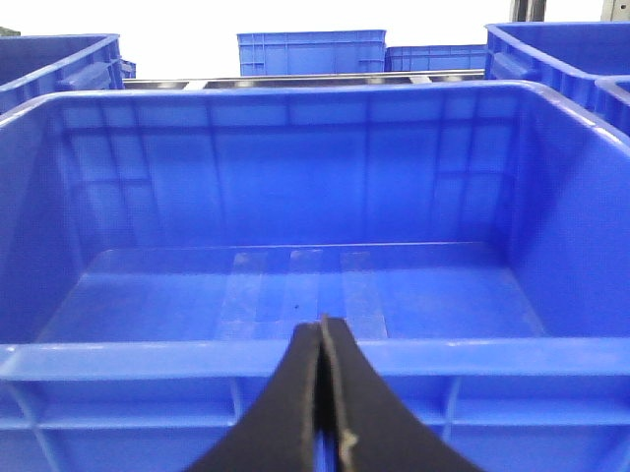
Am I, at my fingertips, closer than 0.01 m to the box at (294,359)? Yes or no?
no
